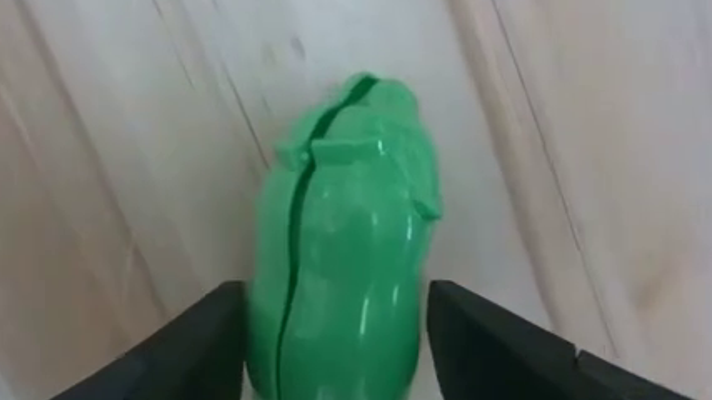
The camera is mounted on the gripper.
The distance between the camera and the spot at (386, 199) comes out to 9 centimetres.
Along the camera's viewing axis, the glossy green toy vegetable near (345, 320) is 9 centimetres out.
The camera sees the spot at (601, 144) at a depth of 13 centimetres.
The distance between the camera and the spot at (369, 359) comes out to 9 centimetres.
